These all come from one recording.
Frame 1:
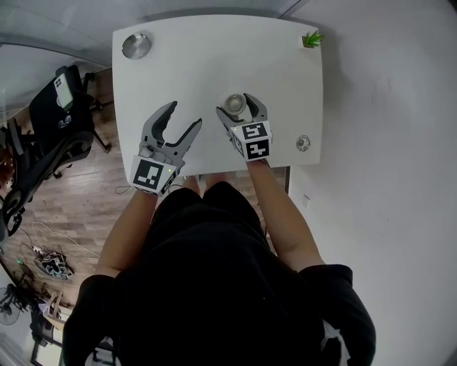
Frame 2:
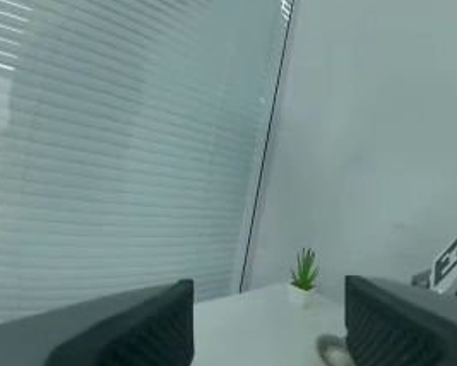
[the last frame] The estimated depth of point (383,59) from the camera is 22.0 inches.
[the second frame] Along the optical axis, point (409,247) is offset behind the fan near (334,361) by 5.1 inches.
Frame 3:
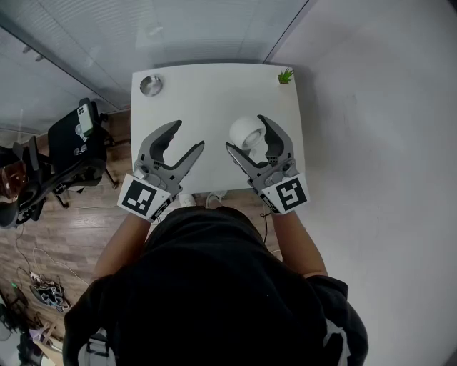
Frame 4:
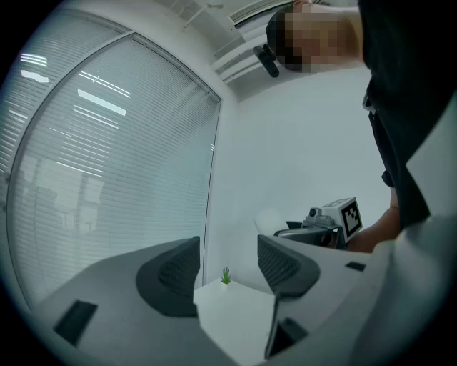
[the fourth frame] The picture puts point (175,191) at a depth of 23.1 inches.
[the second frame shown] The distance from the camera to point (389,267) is 21.8 inches.
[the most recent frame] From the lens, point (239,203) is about 35.4 inches away.
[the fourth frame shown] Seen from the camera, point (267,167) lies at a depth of 33.3 inches.
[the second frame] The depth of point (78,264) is 19.7 inches.
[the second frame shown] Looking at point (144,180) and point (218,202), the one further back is point (218,202).
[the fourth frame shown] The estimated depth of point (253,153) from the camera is 37.6 inches.
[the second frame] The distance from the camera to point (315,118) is 27.0 inches.
